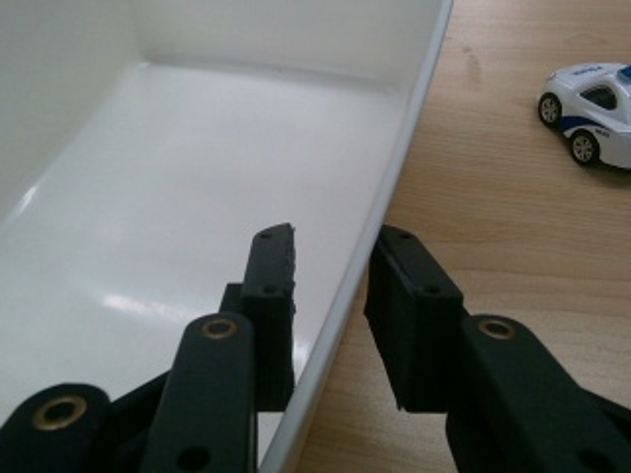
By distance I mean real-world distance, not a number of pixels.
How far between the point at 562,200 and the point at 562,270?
3.7cm

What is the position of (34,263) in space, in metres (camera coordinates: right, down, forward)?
(-0.133, 0.013, 0.195)

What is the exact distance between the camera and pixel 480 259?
0.182 metres

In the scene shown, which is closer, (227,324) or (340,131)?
(227,324)

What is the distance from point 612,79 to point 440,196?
0.083 metres

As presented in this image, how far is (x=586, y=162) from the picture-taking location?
200 mm

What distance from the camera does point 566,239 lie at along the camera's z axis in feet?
0.602

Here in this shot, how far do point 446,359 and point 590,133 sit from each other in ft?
0.540

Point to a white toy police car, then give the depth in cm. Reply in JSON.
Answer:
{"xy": [622, 111], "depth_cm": 18.1}

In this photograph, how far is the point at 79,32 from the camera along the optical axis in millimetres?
226

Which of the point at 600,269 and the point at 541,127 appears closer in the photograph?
the point at 600,269

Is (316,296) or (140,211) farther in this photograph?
(140,211)

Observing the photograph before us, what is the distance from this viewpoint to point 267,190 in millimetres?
210

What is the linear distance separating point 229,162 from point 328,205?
0.059 metres

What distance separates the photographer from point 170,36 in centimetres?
26.3

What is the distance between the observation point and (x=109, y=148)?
23.2 cm

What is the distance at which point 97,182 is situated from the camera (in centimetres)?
21.9

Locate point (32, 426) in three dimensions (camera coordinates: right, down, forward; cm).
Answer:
(-3.5, 2.4, 5.1)
